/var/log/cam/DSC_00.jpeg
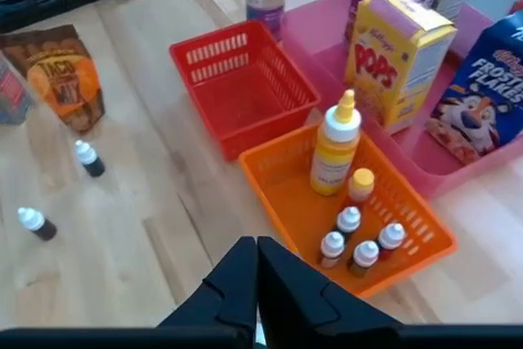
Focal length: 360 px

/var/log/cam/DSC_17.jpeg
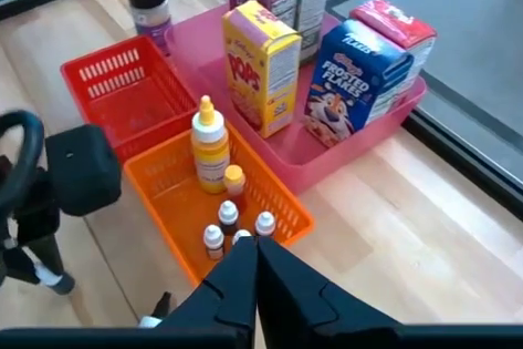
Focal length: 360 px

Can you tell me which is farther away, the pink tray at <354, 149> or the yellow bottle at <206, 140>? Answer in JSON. {"result": "pink tray"}
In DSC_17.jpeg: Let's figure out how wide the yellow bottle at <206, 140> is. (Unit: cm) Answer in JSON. {"result_cm": 3.3}
